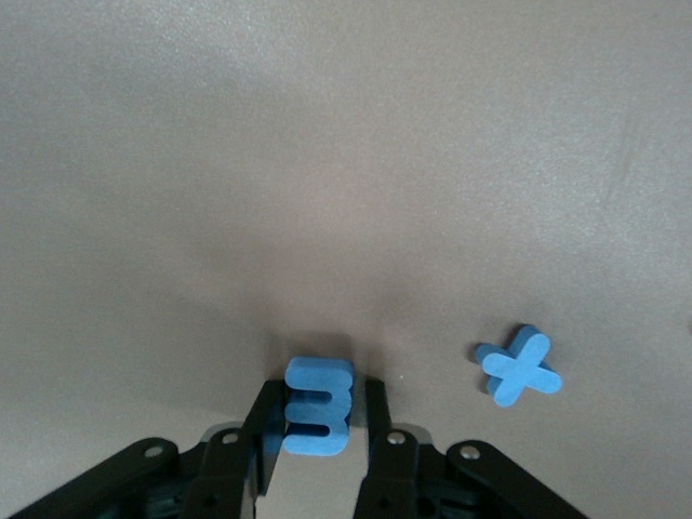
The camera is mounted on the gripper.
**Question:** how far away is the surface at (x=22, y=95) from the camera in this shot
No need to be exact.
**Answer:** approximately 132 mm

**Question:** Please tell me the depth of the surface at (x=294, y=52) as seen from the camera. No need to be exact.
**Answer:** approximately 128 mm

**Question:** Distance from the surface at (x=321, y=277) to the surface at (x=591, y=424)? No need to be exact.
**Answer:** approximately 118 mm

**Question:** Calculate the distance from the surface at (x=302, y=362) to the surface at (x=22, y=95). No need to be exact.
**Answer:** approximately 125 mm

